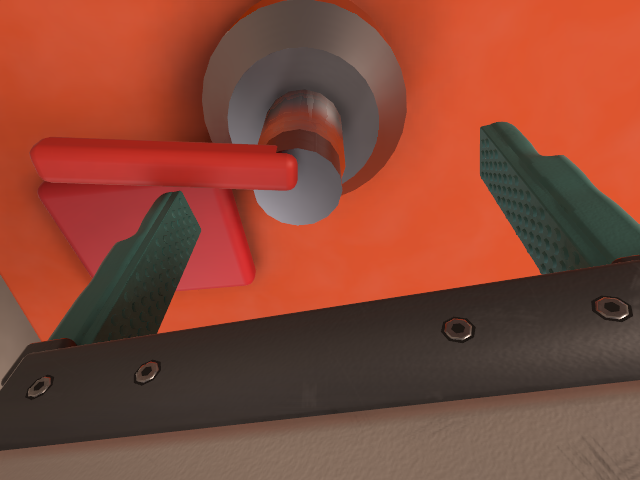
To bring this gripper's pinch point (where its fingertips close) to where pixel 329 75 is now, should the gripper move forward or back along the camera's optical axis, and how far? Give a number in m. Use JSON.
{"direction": "forward", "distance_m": 0.019}

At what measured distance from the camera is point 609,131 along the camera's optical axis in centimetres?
23.7

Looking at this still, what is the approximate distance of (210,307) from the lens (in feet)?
1.102

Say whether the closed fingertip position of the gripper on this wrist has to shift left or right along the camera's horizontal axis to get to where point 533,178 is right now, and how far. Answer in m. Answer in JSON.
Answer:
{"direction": "right", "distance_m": 0.054}

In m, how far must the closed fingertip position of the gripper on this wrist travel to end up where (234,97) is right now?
0.063

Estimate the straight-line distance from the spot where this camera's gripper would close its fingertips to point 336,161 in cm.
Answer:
1.0

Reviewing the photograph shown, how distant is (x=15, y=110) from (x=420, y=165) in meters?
0.243

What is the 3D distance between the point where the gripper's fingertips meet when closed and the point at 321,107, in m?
0.034

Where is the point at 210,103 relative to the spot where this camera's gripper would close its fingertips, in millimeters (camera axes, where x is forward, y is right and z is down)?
(37, -55, -43)

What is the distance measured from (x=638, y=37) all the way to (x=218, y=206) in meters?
0.246

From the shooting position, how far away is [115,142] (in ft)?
0.444

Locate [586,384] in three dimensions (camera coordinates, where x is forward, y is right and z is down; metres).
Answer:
(0.048, 0.032, 0.018)

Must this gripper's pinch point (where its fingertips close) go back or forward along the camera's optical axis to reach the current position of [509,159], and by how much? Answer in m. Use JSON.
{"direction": "back", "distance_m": 0.036}

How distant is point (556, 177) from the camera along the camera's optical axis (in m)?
0.102

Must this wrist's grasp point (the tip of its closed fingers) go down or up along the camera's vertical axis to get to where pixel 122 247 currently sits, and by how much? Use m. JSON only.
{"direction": "down", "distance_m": 0.024}

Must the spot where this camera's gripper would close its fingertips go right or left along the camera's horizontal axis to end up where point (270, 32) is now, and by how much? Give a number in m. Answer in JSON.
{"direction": "left", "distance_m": 0.023}

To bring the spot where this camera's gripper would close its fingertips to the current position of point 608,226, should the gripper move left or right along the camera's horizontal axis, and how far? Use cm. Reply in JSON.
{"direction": "right", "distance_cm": 5.8}

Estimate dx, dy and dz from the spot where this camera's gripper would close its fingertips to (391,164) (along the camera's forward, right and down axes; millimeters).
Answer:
(100, 42, -26)

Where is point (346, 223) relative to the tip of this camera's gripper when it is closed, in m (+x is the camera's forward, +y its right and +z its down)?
(0.129, 0.016, 0.010)

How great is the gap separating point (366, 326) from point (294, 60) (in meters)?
0.137
